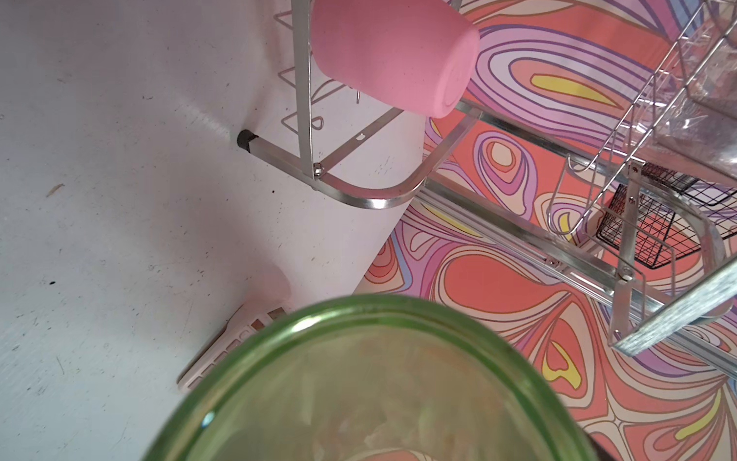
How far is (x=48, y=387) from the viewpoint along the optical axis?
0.839 ft

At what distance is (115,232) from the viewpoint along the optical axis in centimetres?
24.3

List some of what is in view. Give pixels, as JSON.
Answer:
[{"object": "cup", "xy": [377, 426]}]

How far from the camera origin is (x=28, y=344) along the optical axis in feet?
0.76

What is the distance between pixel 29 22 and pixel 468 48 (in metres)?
0.23

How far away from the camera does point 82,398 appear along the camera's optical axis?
11.24 inches

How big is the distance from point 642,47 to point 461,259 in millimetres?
591

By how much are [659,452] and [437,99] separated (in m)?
0.93

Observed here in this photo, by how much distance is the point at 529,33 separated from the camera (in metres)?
0.49

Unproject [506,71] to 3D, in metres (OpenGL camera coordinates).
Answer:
(0.245, 0.262, -0.562)

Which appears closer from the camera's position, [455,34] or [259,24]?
[455,34]

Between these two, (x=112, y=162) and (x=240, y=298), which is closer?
(x=112, y=162)

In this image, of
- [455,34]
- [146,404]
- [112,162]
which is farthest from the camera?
[146,404]

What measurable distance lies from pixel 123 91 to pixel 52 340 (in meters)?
0.17

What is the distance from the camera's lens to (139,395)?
0.34m

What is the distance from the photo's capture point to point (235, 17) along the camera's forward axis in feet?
0.79

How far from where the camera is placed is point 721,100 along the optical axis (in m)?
0.16

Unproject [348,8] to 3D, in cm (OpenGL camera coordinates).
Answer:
(-1.2, 13.5, -21.5)
